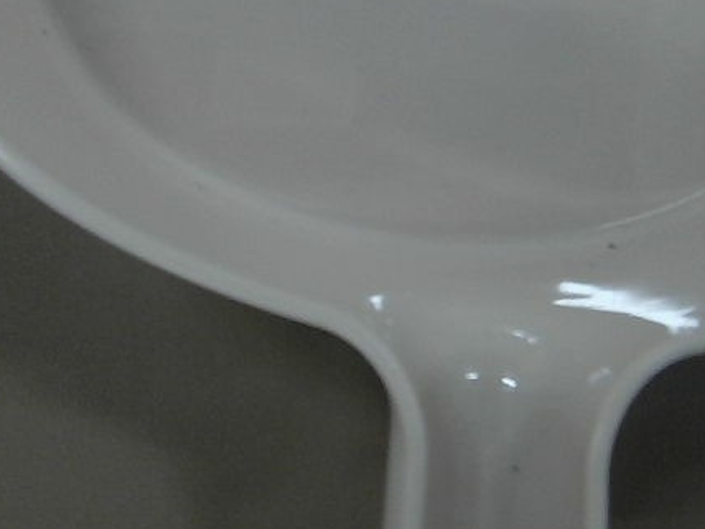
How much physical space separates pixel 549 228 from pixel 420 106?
40 millimetres

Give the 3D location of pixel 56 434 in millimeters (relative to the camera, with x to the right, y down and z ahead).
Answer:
(-65, 38, 169)

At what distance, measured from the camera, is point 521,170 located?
0.172m

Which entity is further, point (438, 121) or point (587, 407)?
point (438, 121)

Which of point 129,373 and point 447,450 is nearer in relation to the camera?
point 447,450

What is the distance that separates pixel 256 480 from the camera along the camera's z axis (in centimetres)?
17.3

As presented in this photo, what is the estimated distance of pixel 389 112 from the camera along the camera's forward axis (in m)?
0.169

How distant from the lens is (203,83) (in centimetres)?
16.6

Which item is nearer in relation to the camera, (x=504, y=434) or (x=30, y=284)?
(x=504, y=434)

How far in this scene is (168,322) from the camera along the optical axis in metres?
0.170

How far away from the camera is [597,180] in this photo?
0.173 metres

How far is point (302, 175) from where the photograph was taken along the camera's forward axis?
168mm

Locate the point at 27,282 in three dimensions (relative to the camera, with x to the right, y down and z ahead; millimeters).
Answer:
(-71, 4, 167)

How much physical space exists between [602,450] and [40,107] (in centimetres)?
11.9

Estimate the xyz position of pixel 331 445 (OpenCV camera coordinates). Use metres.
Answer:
(-0.005, 0.041, 0.174)

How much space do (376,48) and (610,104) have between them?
0.177 ft

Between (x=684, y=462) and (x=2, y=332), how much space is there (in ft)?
0.521

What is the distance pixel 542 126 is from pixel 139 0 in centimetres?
9.2

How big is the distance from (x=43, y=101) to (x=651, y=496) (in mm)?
160

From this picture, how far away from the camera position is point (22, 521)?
0.558 feet

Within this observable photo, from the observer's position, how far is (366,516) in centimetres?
17.4
